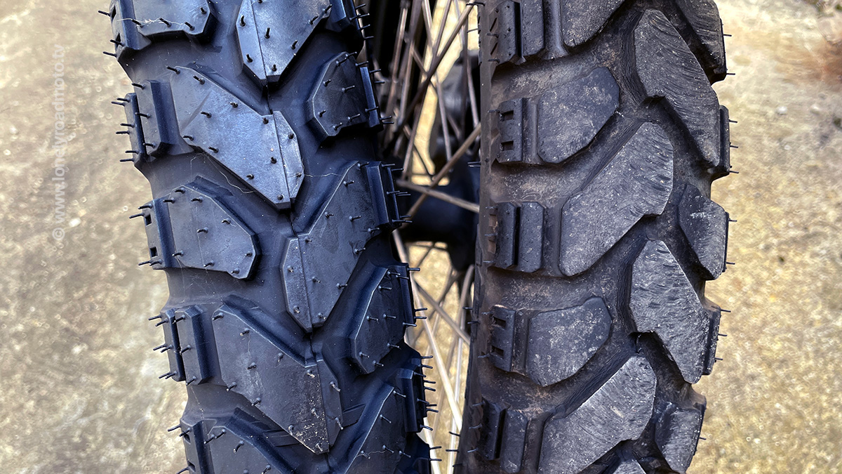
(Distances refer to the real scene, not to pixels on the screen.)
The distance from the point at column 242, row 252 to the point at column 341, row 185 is 2 inches.
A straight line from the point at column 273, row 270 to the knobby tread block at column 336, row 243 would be 1 inch long.
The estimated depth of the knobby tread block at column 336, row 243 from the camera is 10 inches.
